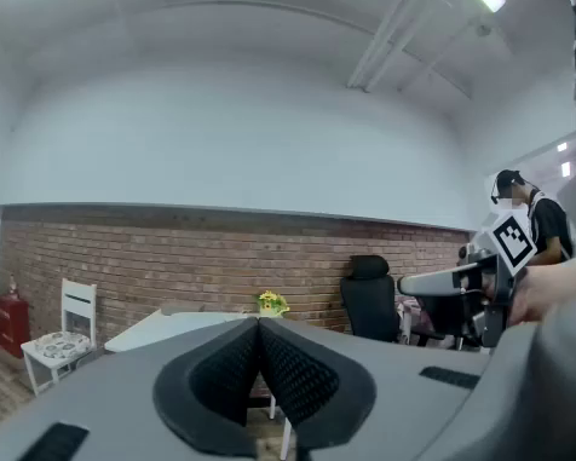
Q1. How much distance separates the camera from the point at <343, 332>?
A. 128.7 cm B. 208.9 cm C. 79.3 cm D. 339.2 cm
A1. A

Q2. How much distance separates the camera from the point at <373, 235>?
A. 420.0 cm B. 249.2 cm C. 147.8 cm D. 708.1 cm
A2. C

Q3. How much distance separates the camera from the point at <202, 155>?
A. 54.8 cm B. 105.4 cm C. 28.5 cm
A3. B

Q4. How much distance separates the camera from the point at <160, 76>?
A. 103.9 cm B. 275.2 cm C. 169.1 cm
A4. A

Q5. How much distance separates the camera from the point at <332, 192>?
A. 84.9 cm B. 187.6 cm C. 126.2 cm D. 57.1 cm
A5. C

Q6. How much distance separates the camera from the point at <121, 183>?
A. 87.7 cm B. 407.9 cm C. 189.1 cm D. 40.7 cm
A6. A

